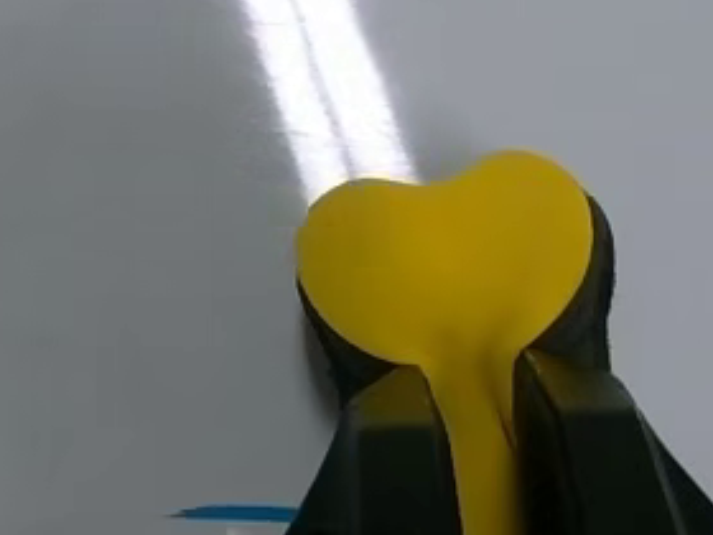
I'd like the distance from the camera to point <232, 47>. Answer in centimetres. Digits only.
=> 14.1
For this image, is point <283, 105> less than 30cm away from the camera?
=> Yep
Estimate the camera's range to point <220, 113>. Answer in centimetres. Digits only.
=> 13.8
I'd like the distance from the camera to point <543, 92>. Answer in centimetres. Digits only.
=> 14.0
